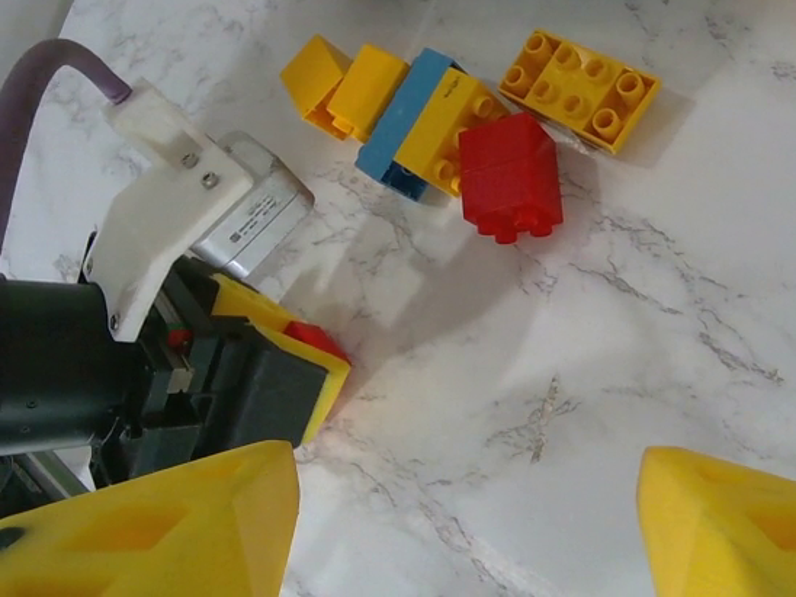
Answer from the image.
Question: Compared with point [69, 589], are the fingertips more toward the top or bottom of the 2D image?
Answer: top

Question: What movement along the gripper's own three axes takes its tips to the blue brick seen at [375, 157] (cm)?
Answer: left 4.3, then up 0.3, then forward 18.5

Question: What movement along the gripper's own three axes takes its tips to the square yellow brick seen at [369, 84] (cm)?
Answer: left 4.8, then up 3.1, then forward 21.1

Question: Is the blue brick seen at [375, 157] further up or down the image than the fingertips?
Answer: up

